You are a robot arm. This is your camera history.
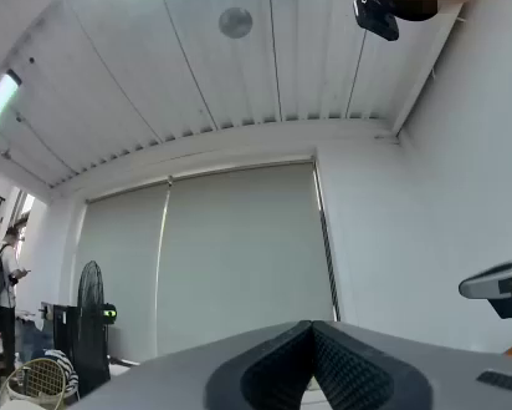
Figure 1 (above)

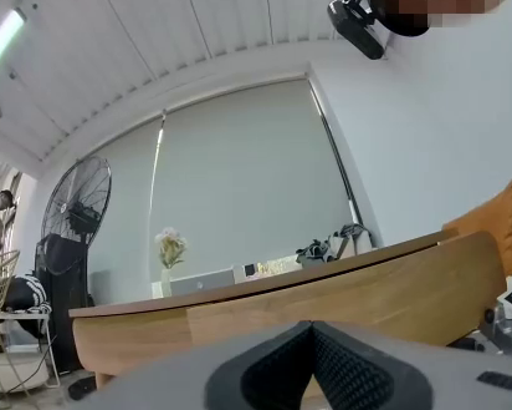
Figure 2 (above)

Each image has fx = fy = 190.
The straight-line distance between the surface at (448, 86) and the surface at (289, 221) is 1.84m.
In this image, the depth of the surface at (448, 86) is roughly 0.97m.
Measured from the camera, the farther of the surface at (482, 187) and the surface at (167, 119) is the surface at (167, 119).
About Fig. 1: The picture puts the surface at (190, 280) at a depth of 1.77m.
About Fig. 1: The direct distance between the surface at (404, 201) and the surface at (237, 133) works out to 1.84m.
